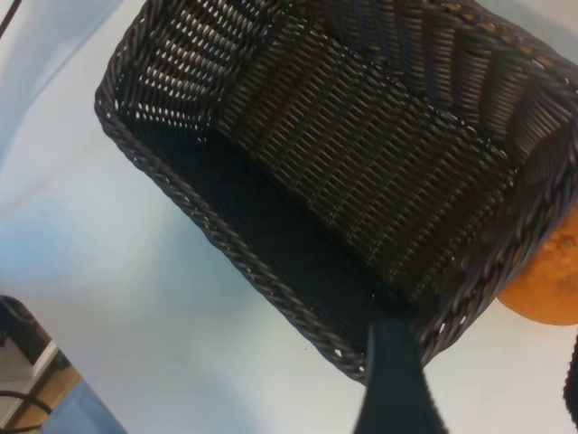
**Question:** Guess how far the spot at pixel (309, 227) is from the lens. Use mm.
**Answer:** The depth is 384mm.

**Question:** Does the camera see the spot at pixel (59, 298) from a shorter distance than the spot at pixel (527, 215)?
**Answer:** No

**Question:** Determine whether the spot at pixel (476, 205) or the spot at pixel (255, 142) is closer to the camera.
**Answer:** The spot at pixel (476, 205), I think.

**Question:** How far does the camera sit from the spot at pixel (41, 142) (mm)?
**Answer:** Roughly 524mm from the viewpoint.

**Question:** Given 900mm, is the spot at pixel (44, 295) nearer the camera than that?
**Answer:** Yes

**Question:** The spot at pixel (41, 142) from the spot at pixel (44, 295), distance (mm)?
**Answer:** About 174mm.

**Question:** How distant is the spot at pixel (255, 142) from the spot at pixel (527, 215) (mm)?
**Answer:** Estimated: 244mm.

